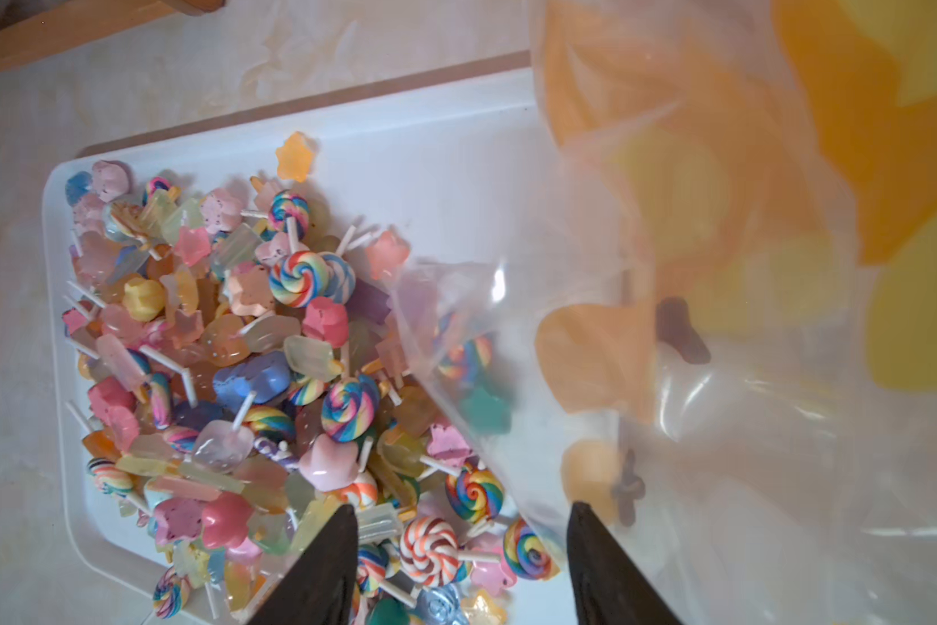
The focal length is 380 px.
In the image from the wrist camera, what shift lines the gripper up on the ziploc bag located at [729, 342], in m? Answer in JSON. Positive means left and down. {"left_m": -0.090, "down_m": -0.022}
